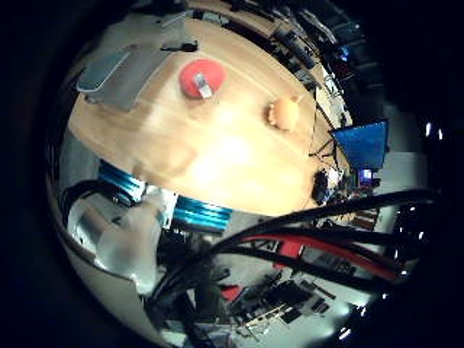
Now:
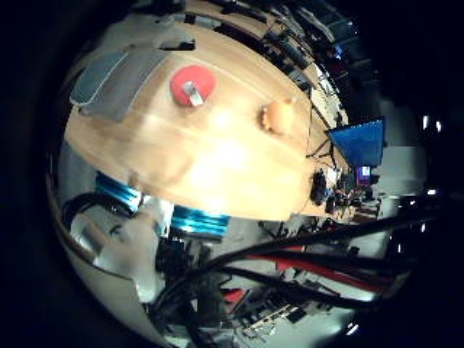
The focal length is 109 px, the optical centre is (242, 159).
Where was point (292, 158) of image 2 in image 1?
[295, 156]
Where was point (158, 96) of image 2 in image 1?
[167, 87]
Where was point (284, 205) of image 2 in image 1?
[285, 202]
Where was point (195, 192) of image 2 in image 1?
[199, 183]
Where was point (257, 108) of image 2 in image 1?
[264, 104]
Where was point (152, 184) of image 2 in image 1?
[157, 174]
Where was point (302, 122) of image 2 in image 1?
[306, 120]
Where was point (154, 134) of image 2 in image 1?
[161, 124]
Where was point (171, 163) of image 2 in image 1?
[177, 153]
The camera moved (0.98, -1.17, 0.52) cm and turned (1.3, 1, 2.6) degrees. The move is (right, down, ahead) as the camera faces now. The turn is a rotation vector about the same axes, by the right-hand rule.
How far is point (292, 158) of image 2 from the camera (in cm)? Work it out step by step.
Match in image 1: (295, 156)
Lens distortion: small
Without the rotation = (295, 156) rotated by (-1.3, -1, -2.6) degrees = (293, 156)
Shift in y = 156 - 158 = -2 px, too small to triangulate
Depth ~ 48.6 cm
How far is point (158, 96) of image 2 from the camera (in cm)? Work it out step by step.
Match in image 1: (167, 87)
Lens distortion: too large to triangulate
Depth ~ 24.9 cm
